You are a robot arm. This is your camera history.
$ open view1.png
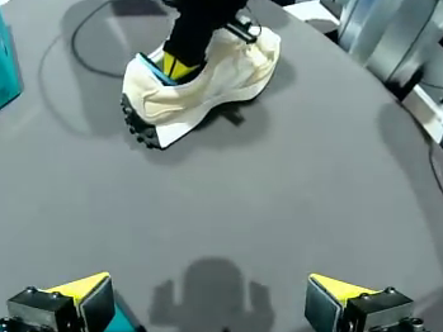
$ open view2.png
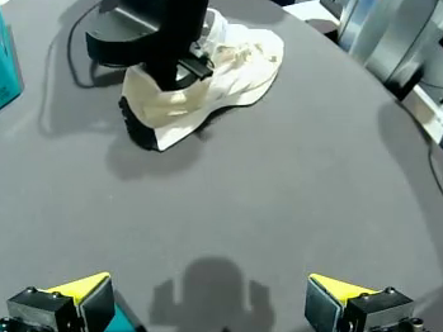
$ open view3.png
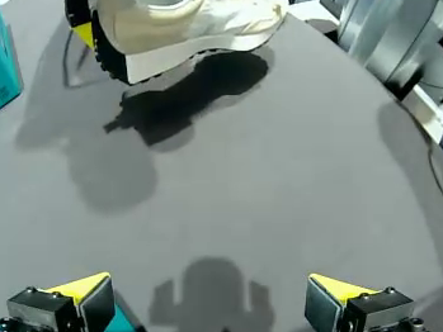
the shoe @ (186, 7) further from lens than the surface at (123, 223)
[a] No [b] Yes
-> a
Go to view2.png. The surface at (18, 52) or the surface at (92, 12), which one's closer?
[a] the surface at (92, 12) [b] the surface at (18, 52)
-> b
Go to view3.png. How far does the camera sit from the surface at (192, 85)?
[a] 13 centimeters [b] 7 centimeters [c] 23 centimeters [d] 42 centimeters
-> d
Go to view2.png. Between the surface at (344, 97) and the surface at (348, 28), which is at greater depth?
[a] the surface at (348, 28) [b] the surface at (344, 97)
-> a
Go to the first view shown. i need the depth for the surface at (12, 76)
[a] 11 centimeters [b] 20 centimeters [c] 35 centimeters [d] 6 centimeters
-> c
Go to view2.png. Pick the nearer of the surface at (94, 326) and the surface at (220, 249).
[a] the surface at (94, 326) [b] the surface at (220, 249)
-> a
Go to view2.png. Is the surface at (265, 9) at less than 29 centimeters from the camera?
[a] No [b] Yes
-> a
